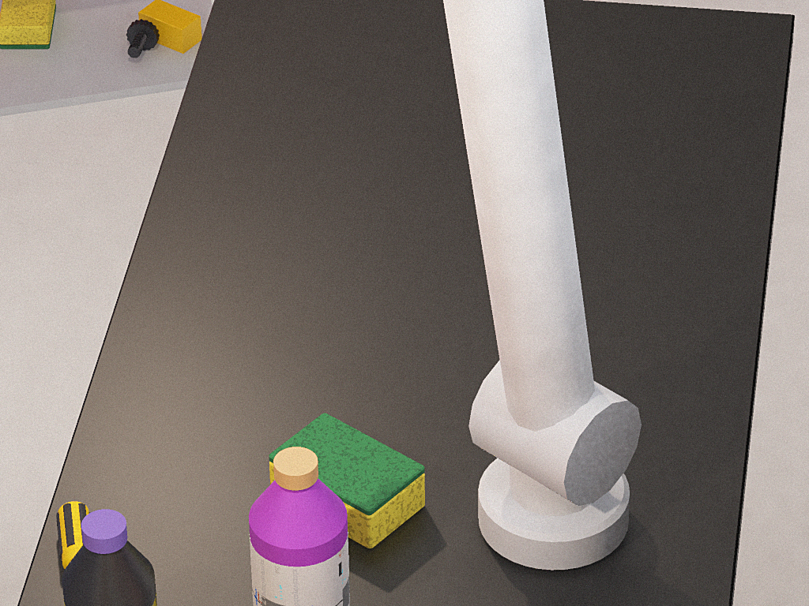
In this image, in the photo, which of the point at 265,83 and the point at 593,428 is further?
the point at 265,83

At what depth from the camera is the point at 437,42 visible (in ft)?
10.460

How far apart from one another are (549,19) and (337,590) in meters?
0.809

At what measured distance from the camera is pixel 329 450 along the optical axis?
271.2 centimetres

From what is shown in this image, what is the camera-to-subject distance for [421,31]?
3.201 metres

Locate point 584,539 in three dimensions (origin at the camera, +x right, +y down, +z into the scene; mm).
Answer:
(128, 169, 2646)

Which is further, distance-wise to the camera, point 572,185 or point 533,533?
point 572,185

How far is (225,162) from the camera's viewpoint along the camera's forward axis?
10.028 feet

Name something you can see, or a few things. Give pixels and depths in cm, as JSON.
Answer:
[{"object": "sponge", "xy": [362, 477], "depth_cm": 268.8}]

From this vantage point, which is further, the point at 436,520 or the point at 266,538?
the point at 436,520

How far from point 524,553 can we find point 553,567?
0.023 metres

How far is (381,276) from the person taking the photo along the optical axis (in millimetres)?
2935

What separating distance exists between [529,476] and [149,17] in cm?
188.2

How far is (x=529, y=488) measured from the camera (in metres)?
2.650

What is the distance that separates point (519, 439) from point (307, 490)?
0.592ft

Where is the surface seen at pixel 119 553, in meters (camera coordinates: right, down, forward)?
(-0.190, 0.167, 2.476)

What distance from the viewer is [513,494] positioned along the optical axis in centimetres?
267.0

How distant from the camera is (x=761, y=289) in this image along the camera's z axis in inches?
114.79
